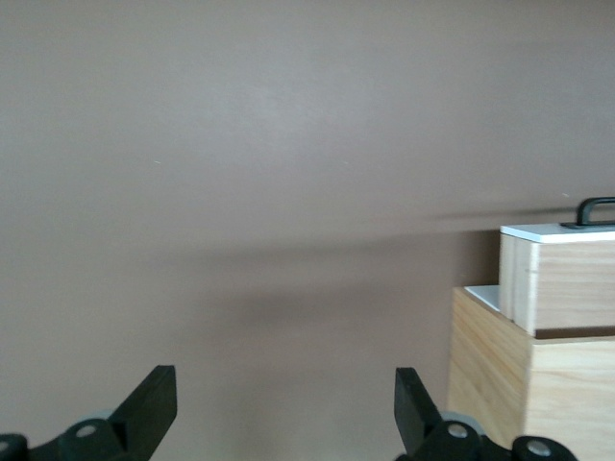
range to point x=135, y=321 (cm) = 58
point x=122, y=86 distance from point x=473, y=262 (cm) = 59
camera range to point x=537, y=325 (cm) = 43
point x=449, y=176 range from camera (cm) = 57
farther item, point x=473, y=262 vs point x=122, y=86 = point x=473, y=262
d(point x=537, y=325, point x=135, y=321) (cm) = 56
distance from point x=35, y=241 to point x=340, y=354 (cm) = 50
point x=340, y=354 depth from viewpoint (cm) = 62
